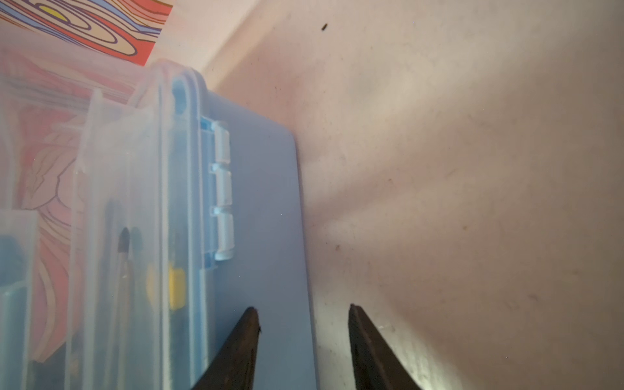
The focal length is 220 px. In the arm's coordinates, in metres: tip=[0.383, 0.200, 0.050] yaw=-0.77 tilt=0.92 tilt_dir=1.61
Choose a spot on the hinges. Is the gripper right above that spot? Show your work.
Hinges: at (223, 189)
Going straight down, the gripper lands at: (340, 297)
Error right in the picture ≈ -0.023 m
Error up in the picture ≈ 0.053 m
Picture right, in the arm's axes = (cos(yaw), sin(yaw)) = (cos(-0.77), sin(-0.77)) = (0.718, -0.696)
Picture up, in the arm's axes = (-sin(yaw), cos(yaw)) = (0.696, 0.718)
Move = error right × picture right + error up × picture up = -0.023 × (0.718, -0.696) + 0.053 × (0.696, 0.718) = (0.020, 0.054) m
Target = tip + move = (0.383, 0.200) + (0.020, 0.054) = (0.403, 0.254) m
Length of the move = √(0.020² + 0.054²) = 0.058 m
Lined up (within 0.02 m)? 0.058 ≥ 0.02, so no
